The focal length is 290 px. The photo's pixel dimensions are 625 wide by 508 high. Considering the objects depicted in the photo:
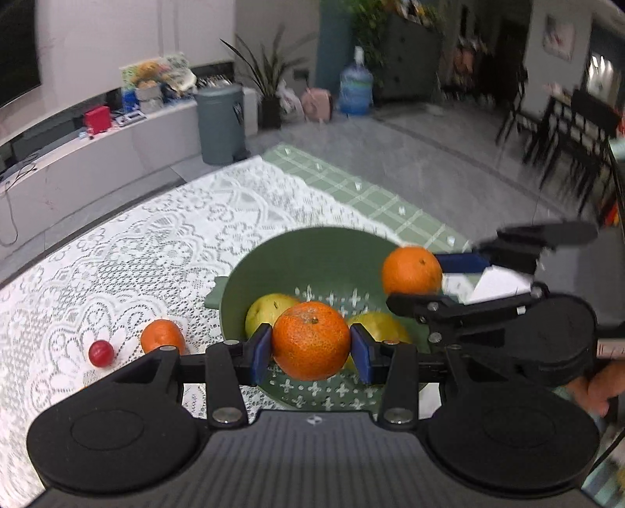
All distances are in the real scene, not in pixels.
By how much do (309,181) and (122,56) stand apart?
4.860ft

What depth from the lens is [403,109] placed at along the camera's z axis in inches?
100.03

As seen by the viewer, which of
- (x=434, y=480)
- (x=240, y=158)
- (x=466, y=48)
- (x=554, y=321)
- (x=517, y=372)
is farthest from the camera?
(x=466, y=48)

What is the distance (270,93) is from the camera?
66.24 inches

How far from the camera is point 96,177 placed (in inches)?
44.00

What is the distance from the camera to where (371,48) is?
1.975m

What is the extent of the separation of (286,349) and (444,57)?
4660 millimetres

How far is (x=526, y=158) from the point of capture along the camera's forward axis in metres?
2.005

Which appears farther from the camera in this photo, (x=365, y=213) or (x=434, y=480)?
(x=365, y=213)

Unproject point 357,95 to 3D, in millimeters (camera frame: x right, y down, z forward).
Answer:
(353, -1321, 2049)

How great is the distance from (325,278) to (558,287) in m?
0.254

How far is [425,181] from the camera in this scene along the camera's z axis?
1462 millimetres

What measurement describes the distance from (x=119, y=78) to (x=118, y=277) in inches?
58.77

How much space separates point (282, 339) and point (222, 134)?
1441mm

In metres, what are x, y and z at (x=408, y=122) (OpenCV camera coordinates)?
(0.823, -1.197, 2.223)

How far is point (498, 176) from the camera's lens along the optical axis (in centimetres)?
166.3

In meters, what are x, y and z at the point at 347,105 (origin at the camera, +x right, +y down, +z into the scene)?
(0.279, -1.268, 2.125)

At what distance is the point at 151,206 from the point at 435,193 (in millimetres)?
1329

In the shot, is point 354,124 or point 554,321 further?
point 354,124

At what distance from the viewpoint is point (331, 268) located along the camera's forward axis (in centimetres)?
32.9

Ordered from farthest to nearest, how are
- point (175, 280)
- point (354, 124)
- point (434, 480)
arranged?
point (354, 124), point (175, 280), point (434, 480)

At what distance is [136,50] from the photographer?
3.467 ft

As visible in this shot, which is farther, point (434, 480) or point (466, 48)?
point (466, 48)
